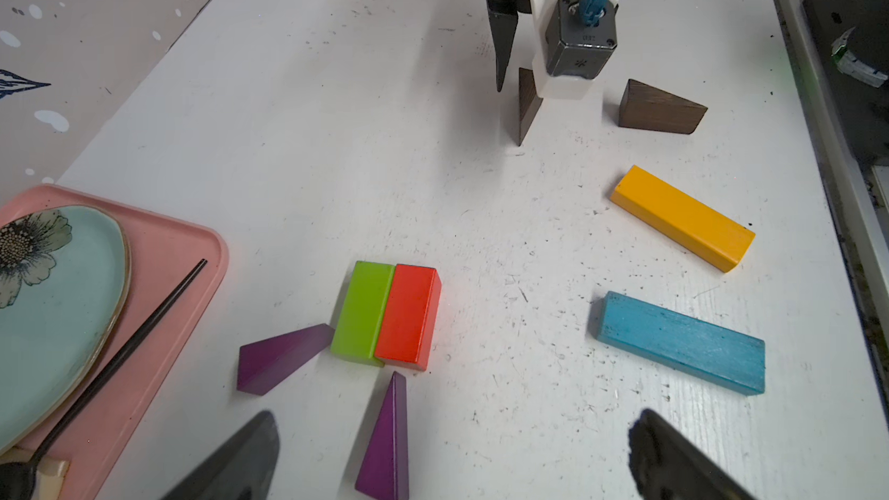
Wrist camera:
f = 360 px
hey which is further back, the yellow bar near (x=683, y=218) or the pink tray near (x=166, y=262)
pink tray

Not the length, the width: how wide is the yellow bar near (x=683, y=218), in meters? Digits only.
0.033

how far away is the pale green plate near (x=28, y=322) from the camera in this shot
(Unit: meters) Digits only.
0.289

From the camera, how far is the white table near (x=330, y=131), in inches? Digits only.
14.3

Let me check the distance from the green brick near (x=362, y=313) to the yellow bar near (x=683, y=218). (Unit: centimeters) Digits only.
23.3

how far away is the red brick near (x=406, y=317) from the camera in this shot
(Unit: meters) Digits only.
0.234

